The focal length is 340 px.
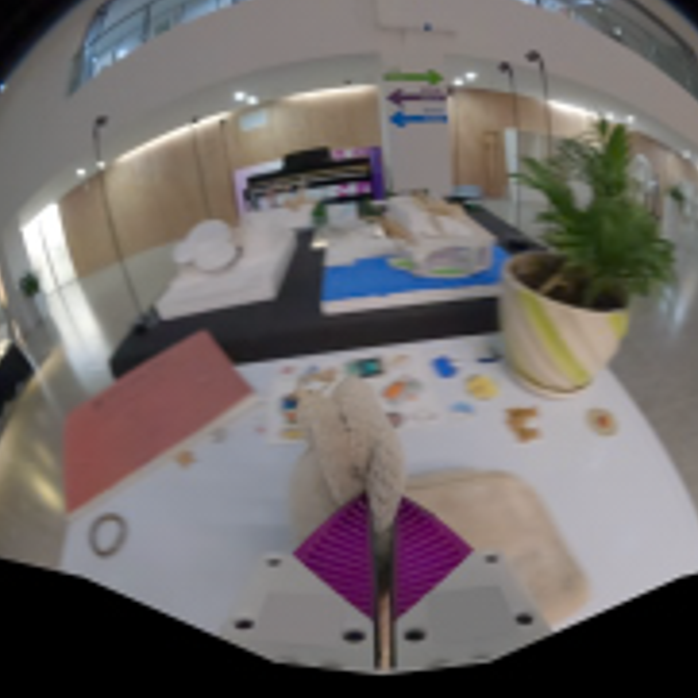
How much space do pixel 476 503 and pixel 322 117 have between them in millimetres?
5522

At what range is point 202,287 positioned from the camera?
802 mm

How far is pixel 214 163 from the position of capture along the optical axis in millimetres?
4601

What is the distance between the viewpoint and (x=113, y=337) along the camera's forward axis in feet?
9.000

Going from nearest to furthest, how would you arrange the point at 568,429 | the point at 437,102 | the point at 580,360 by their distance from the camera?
1. the point at 580,360
2. the point at 568,429
3. the point at 437,102

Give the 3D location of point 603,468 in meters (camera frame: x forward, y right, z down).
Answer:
(0.284, 0.287, 0.134)

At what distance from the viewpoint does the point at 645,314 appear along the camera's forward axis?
1.931 metres

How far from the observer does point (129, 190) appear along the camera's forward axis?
4.580 m

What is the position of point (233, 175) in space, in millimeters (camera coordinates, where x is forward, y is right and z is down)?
(4732, -1934, -2824)

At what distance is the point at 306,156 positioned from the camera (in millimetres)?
3176

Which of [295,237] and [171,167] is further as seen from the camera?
[171,167]

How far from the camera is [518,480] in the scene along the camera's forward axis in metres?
0.284

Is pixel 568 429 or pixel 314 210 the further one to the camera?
pixel 314 210

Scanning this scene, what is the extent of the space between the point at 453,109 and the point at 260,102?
2.924 metres

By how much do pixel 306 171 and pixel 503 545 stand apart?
12.177ft

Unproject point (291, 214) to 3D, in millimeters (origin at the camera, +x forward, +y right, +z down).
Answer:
(1246, -236, -532)

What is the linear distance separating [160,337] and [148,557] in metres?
0.579

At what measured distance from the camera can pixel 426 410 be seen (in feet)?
1.333

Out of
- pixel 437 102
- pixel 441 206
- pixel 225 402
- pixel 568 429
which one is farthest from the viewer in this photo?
pixel 437 102

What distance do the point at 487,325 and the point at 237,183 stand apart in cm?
531.0

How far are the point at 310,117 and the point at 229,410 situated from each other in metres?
5.350

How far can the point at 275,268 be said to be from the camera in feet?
2.744
